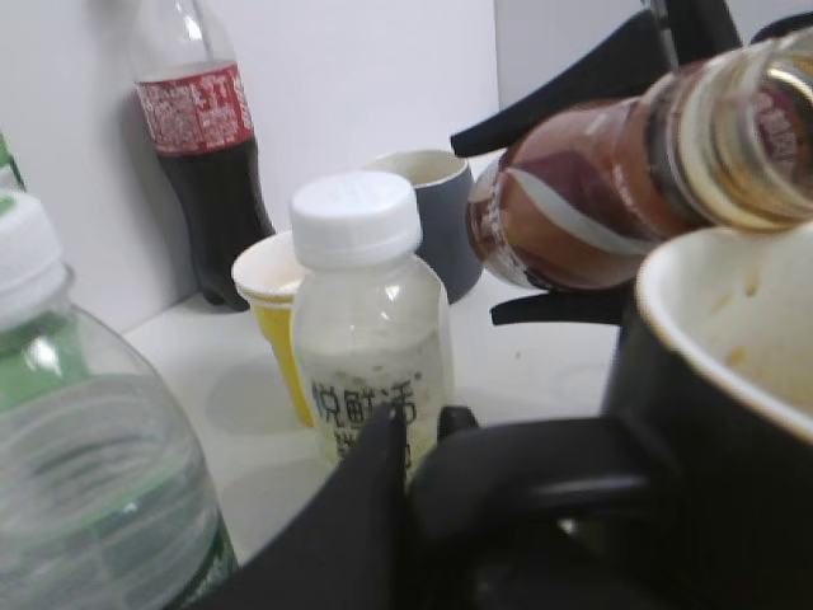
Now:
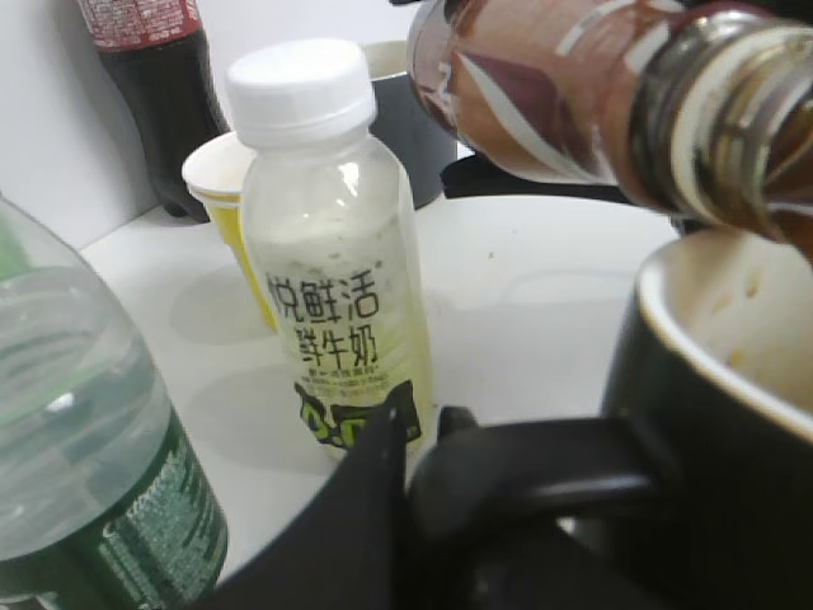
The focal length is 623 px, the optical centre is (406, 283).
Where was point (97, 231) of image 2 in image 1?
[140, 315]
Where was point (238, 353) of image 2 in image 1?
[270, 446]
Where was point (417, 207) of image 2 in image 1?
[451, 302]
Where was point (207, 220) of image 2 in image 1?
[245, 310]
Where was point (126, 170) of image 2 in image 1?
[173, 260]
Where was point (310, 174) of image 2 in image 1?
[359, 292]
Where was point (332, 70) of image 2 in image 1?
[384, 204]
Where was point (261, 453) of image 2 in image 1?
hidden
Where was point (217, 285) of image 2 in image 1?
[253, 375]
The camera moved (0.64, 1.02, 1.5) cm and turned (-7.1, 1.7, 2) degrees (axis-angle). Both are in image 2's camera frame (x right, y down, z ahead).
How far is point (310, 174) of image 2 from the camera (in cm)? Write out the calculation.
In image 1: (359, 292)
Lens distortion: small
Corrected for the turn = (359, 292) rotated by (7.1, -1.7, -2) degrees = (339, 216)
Parallax in y = 216 - 174 = 42 px
Pixels from centre = 216 - 283 = -67 px
Depth = (focal length × move down - pixels from centre × move ahead) / parallax = (623 × 1.02 - (-67) × 1.5) / 42 = (635.46 - (-100.5)) / 42 = 735.96 / 42 = 17.5 cm
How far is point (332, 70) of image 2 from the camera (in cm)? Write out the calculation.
In image 1: (384, 204)
Lens distortion: small
Corrected for the turn = (384, 204) rotated by (7.1, -1.7, -2) degrees = (361, 125)
Parallax in y = 125 - 70 = 55 px
Pixels from centre = 125 - 283 = -158 px
Depth = (focal length × move down - pixels from centre × move ahead) / parallax = (623 × 1.02 - (-158) × 1.5) / 55 = (635.46 - (-237)) / 55 = 872.46 / 55 = 15.9 cm
